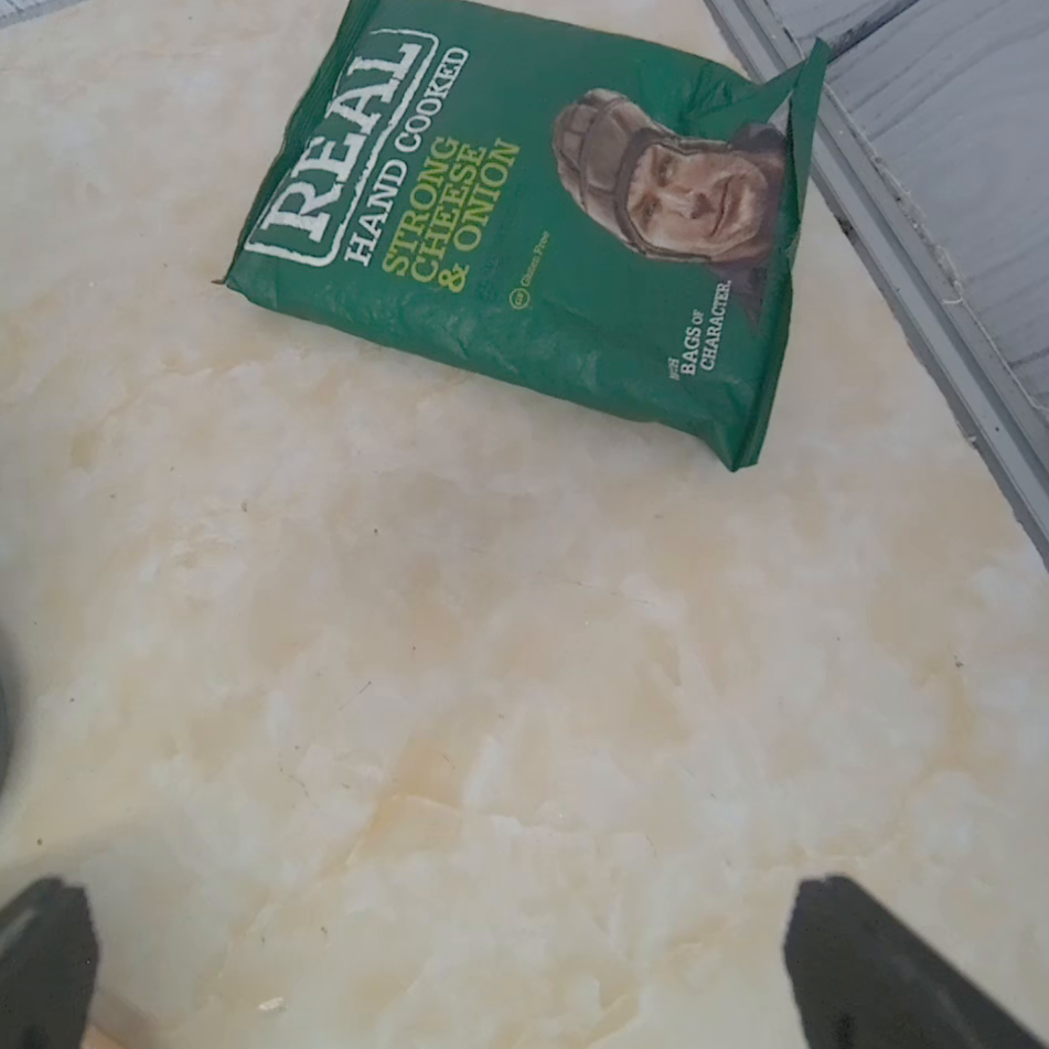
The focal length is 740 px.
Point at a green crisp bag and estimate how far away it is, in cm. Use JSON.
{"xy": [528, 203], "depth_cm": 32.5}
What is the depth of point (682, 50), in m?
0.390
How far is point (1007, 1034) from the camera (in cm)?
6.5
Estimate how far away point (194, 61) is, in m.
0.414
